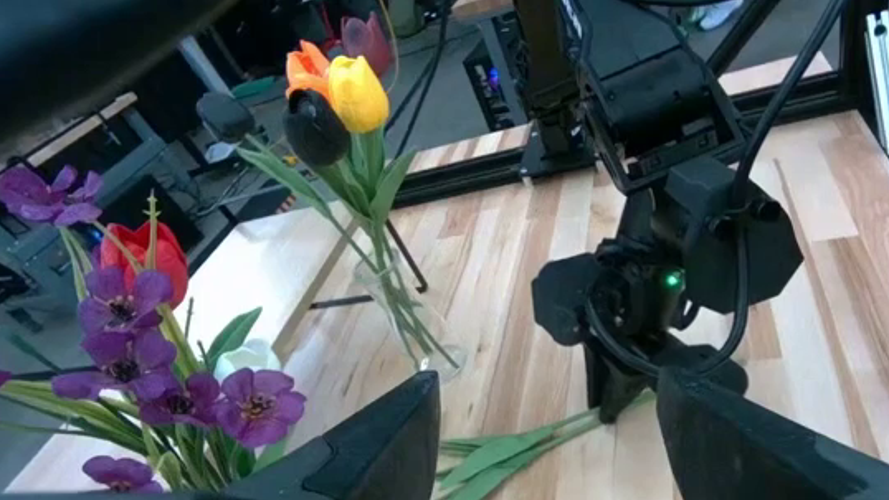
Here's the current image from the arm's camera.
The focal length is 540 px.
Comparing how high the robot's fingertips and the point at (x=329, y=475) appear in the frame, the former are higher.
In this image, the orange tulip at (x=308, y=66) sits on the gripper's left.
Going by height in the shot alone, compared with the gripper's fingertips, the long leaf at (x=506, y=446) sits lower.
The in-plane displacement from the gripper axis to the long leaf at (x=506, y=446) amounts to 0.4 in to the left and 8.5 in down.
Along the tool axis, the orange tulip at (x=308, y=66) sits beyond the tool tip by 10.7 in.
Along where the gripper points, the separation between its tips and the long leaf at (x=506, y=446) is 11.4 in.
